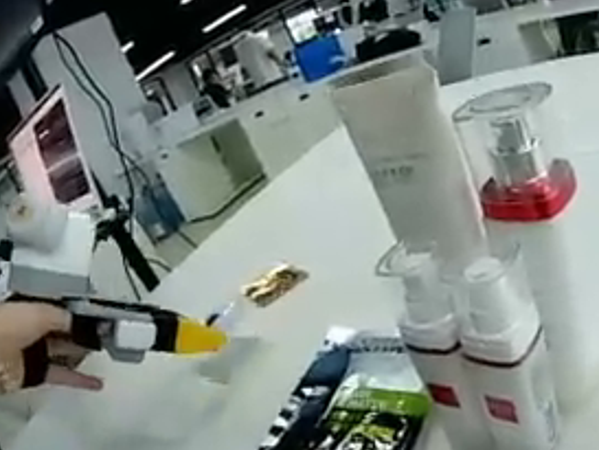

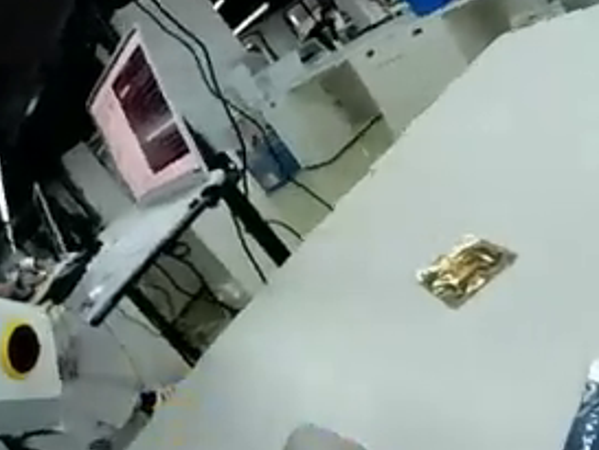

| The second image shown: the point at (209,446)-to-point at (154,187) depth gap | 16 inches |
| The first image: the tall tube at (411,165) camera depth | 8 inches |
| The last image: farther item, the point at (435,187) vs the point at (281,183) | The point at (281,183) |
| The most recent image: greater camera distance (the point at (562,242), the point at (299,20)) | The point at (299,20) |
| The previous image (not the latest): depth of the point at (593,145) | 18 inches |
